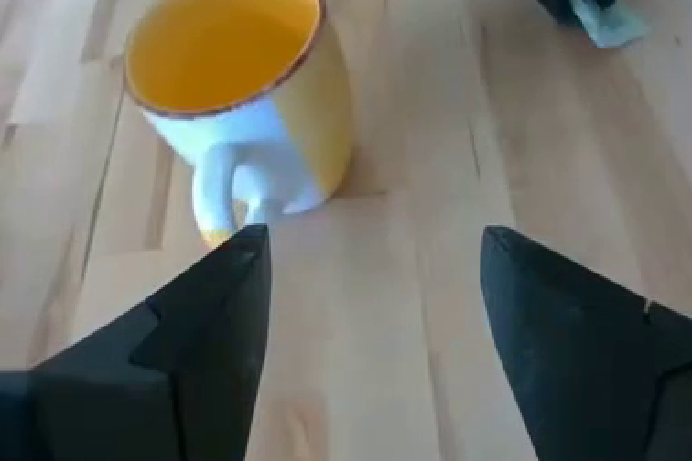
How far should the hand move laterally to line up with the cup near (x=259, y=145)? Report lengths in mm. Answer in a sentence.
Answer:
Measured sideways from the fingers, the position of the cup near (x=259, y=145) is 35 mm left.
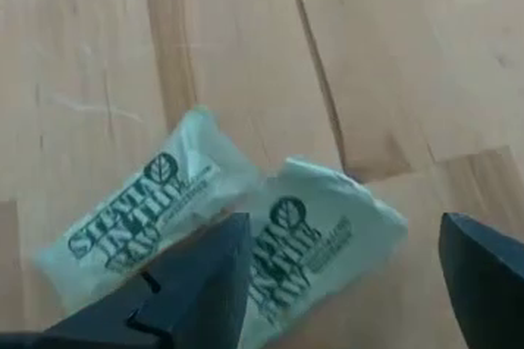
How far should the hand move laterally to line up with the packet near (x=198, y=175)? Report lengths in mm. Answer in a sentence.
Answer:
Measured sideways from the fingers, the position of the packet near (x=198, y=175) is 40 mm left.
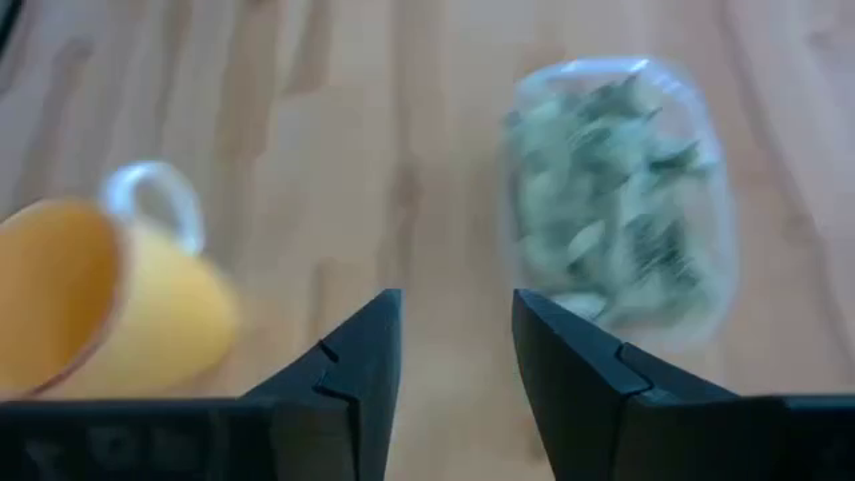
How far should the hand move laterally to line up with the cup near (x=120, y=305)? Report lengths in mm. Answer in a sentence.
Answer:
Measured sideways from the fingers, the position of the cup near (x=120, y=305) is 130 mm left.
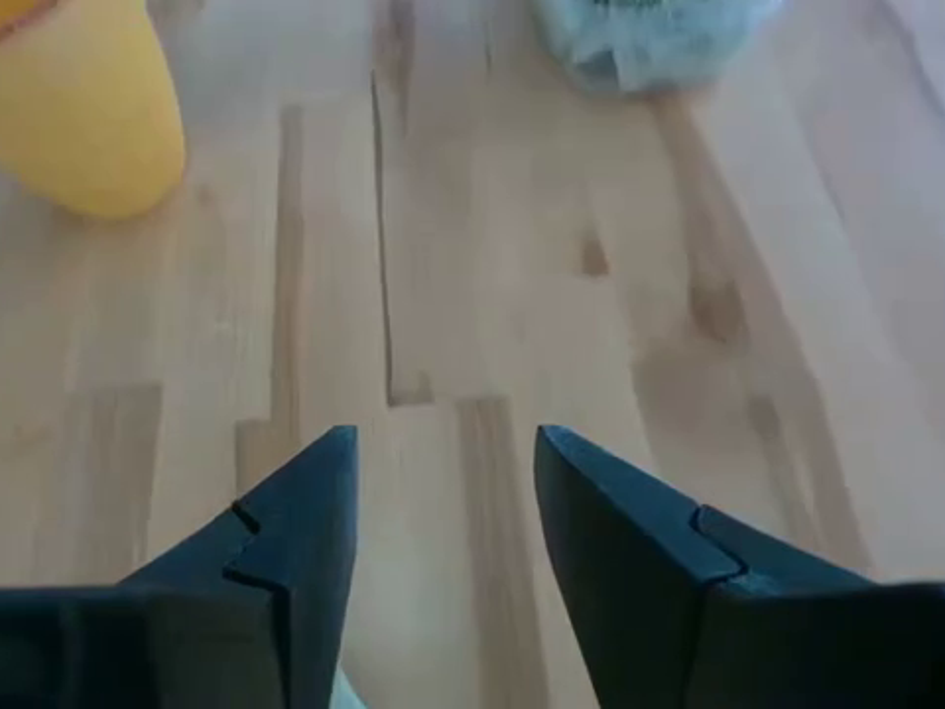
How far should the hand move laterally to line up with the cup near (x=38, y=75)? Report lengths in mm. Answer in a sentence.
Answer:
Measured sideways from the fingers, the position of the cup near (x=38, y=75) is 129 mm left.
